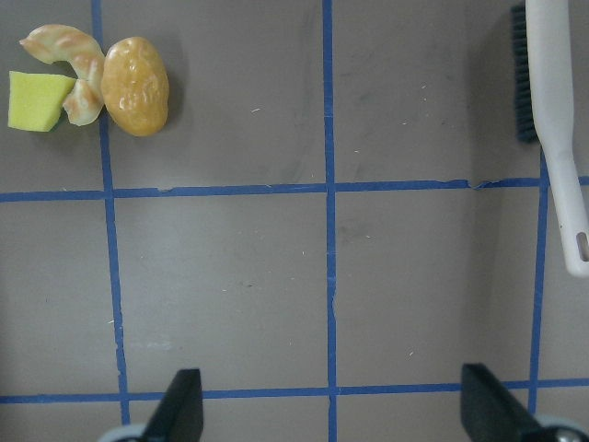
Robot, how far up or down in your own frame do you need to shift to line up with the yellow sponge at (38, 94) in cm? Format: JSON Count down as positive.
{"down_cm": -15.8}
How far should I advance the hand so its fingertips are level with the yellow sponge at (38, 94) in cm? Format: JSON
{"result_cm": 28.3}
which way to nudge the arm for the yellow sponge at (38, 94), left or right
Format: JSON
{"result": "left"}
